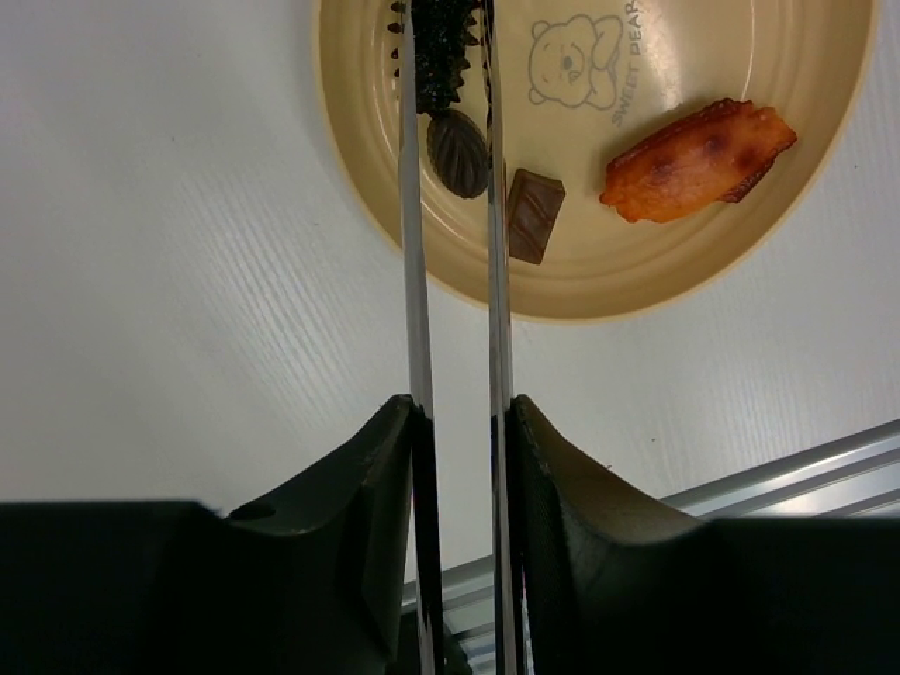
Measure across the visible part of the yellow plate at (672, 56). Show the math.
Real size ≈ 12.3 cm
Edges: (506, 160), (823, 160)
Apparent size = 823 − 506 = 317 px
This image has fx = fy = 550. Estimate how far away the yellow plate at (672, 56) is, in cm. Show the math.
Distance = focal length × real size / apparent size = 550 × 12.3 / 317 = 21.3 cm
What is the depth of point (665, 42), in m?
0.21
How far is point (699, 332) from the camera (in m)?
0.27
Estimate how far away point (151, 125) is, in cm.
22.4
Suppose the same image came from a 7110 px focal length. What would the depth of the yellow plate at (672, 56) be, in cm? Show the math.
Distance = focal length × real size / apparent size = 7110 × 12.3 / 317 = 275.9 cm
